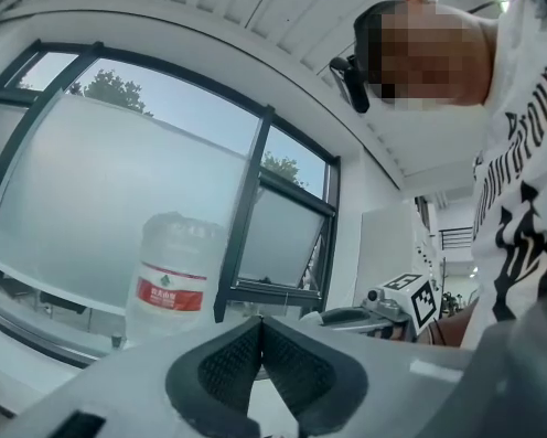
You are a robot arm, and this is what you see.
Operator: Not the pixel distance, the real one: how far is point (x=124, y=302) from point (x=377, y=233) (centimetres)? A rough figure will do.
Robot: 179
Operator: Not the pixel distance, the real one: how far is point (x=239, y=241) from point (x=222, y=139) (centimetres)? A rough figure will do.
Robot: 78
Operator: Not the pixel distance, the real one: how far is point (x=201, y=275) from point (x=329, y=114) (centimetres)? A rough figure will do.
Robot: 170
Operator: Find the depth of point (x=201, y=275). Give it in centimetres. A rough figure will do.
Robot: 41
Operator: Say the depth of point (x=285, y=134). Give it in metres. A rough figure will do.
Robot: 1.59
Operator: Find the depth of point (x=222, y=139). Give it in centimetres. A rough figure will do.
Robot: 117
